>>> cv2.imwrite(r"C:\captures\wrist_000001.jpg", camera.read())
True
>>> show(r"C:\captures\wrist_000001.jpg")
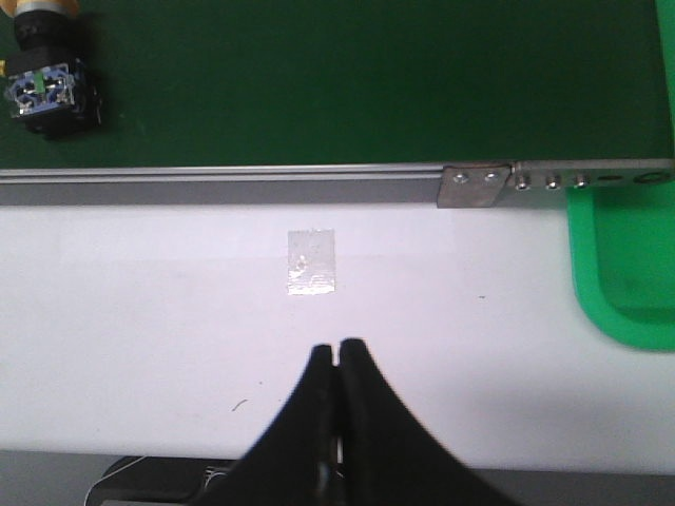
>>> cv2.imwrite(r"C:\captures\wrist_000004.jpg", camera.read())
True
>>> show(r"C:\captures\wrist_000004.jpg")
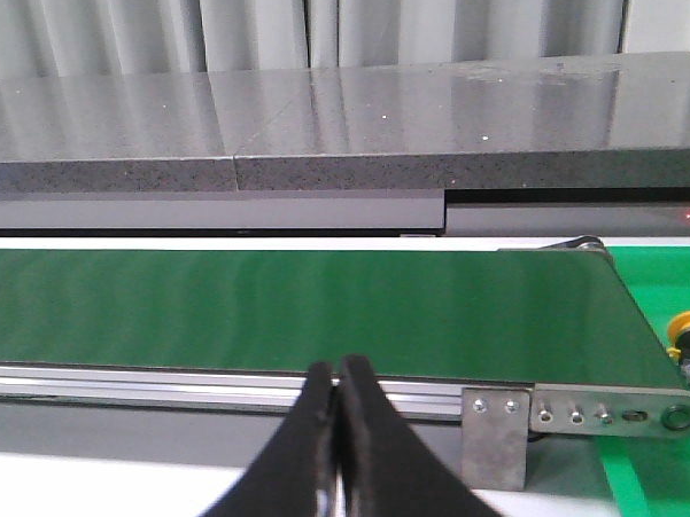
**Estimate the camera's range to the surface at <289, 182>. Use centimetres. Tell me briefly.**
Approximately 59.9 cm.

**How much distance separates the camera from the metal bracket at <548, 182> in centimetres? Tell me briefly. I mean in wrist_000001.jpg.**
Maybe 26.6 cm.

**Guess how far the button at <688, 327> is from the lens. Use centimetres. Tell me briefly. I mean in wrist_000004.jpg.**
Looks like 39.4 cm.

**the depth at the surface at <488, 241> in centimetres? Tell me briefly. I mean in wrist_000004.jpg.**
Estimated at 60.4 cm.

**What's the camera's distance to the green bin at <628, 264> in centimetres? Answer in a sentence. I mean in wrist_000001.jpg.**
The camera is 30.8 cm from the green bin at <628, 264>.

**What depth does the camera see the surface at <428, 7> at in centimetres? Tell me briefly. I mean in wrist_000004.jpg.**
111.7 cm, roughly.

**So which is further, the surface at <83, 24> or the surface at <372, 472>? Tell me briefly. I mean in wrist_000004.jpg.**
Farther: the surface at <83, 24>

